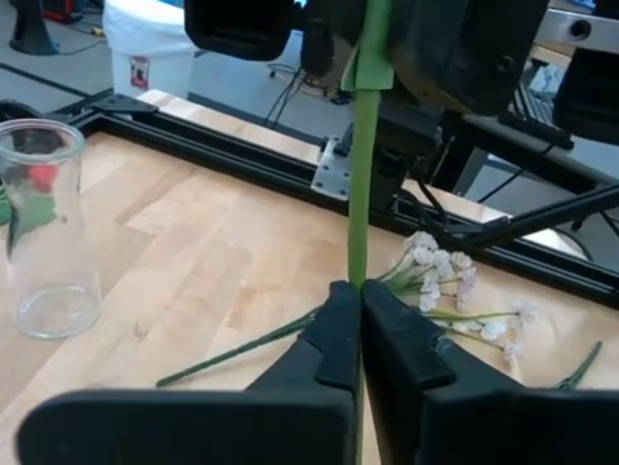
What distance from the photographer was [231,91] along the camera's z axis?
3054mm

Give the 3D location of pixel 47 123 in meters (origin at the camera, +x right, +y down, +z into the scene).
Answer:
(-0.155, -0.064, 0.249)

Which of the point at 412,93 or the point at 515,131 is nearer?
the point at 412,93

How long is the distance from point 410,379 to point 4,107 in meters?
0.558

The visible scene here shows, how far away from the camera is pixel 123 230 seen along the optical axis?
402 mm

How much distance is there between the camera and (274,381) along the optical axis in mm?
60

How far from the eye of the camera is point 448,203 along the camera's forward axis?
0.643 metres

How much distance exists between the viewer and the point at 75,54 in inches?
117.57

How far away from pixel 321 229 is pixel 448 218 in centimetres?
17.5

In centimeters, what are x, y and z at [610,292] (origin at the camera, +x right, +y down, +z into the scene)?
(39.4, 7.9, 53.3)

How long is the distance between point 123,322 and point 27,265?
80mm

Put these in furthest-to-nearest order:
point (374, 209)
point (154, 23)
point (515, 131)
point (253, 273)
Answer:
point (154, 23) > point (515, 131) > point (374, 209) > point (253, 273)

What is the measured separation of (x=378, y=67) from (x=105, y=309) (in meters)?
0.308

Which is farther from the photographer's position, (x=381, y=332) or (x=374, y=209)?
(x=374, y=209)

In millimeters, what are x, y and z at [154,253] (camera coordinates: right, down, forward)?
(-144, 20, 390)

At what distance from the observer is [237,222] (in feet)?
1.517

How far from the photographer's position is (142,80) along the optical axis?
2.202 m

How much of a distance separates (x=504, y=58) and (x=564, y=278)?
1.647 feet

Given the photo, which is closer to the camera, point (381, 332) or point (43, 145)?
point (381, 332)

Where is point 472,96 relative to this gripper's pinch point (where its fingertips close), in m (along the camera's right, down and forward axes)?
(0.038, -0.062, 0.018)

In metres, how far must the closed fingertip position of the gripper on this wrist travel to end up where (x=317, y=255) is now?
0.349

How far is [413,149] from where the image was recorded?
47.0 centimetres

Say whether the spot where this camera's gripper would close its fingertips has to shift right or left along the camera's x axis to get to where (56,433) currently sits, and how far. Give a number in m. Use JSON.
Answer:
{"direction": "left", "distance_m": 0.034}

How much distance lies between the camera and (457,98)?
0.389ft

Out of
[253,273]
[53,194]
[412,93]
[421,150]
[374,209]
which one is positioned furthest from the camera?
[374,209]

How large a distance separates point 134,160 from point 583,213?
1.752 feet

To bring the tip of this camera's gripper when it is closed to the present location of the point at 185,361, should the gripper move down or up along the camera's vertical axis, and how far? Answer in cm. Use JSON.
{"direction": "down", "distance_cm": 7.5}
